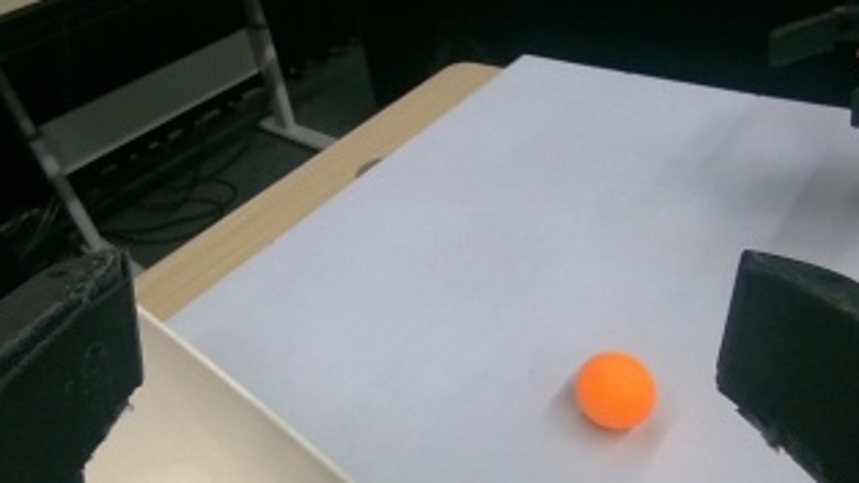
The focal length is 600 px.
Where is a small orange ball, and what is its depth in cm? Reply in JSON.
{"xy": [616, 380], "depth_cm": 31.0}
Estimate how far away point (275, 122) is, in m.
2.30
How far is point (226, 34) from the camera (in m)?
2.16
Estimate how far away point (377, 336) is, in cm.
41.3
